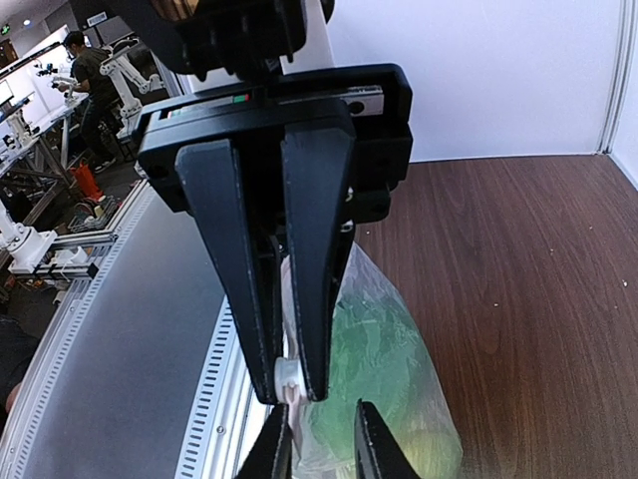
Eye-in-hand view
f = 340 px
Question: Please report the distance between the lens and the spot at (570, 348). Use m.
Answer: 0.348 m from the camera.

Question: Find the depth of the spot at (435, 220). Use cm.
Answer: Looks like 56.4 cm.

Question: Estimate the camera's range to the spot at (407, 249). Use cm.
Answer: Depth: 53.1 cm.

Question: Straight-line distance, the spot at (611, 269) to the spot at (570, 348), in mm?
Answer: Straight line: 175 mm.

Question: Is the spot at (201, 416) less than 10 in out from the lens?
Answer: No

